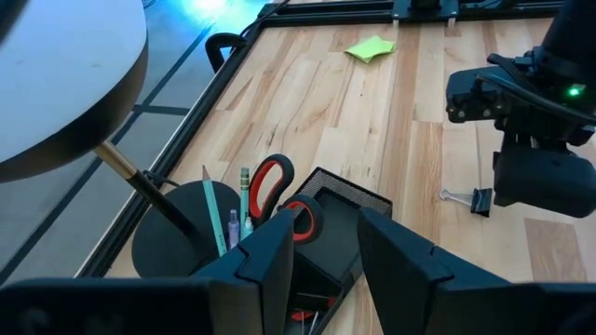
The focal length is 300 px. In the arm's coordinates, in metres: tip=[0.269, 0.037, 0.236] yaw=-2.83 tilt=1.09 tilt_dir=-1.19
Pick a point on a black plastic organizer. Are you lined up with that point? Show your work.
Black plastic organizer: pixel (328, 264)
Going straight down, the gripper lands: below the image
Gap right in the image ≈ -0.013 m
Gap up in the image ≈ 0.093 m
Image right, in the arm's axes = (cos(yaw), sin(yaw)) = (cos(-2.83), sin(-2.83)) = (-0.952, -0.307)
Image up, in the arm's axes = (-sin(yaw), cos(yaw)) = (0.307, -0.952)
Move = gap right × image right + gap up × image up = -0.013 × (-0.952, -0.307) + 0.093 × (0.307, -0.952) = (0.041, -0.085) m
New position = tip + move = (0.269, 0.037) + (0.041, -0.085) = (0.310, -0.048) m
Distance to move = √(0.041² + (-0.085)²) = 0.094 m
Lined up (within 0.02 m)? 0.094 ≥ 0.02, so no
